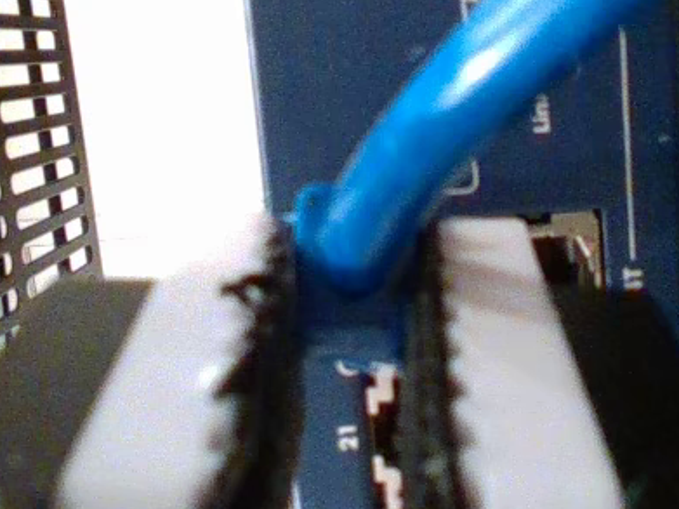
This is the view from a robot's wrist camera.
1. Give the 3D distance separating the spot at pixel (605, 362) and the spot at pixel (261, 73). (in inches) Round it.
2
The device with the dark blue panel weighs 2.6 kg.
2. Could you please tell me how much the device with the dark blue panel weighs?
2.6 kg
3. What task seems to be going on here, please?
Plugging in or unplugging a cable
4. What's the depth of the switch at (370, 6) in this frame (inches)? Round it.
4
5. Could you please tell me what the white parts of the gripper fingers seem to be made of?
They seem to be made of plastic.
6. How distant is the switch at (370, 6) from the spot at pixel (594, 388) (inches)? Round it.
2
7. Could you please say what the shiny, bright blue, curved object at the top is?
It is a blue cable.
